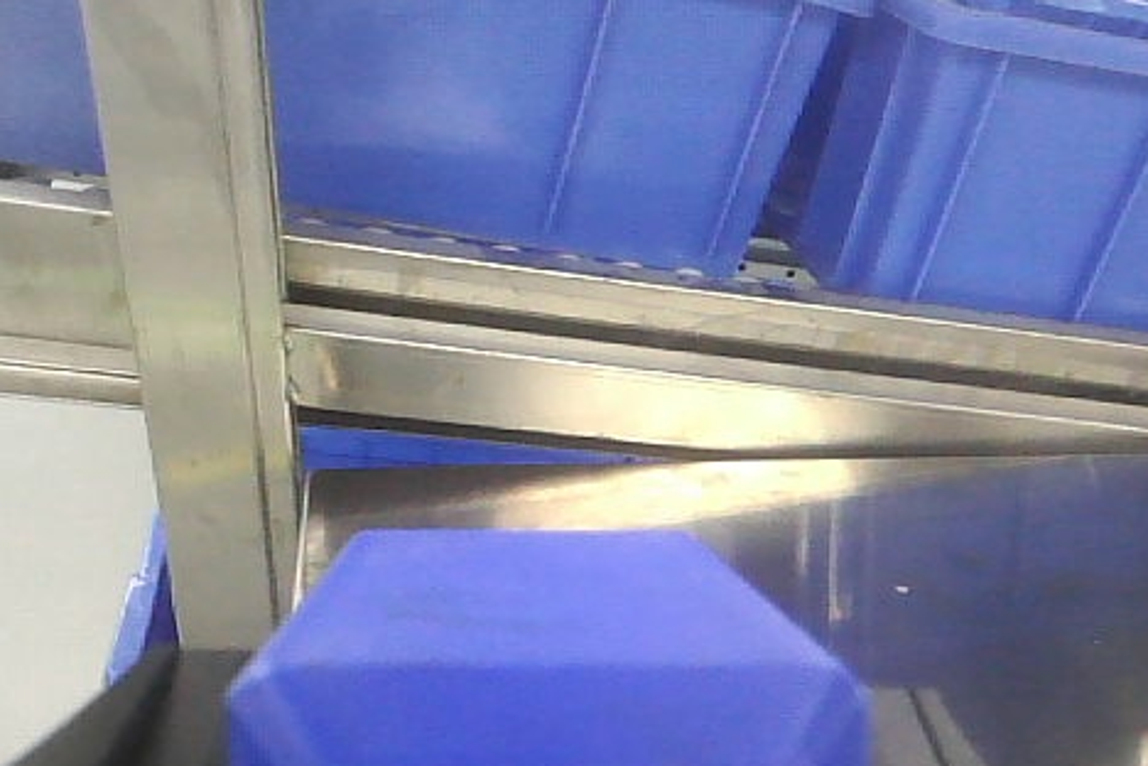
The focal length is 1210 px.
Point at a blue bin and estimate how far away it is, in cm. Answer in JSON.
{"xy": [1021, 165], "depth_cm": 62.2}
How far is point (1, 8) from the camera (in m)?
0.564
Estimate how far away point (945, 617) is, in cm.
50.4
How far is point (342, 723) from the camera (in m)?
0.074
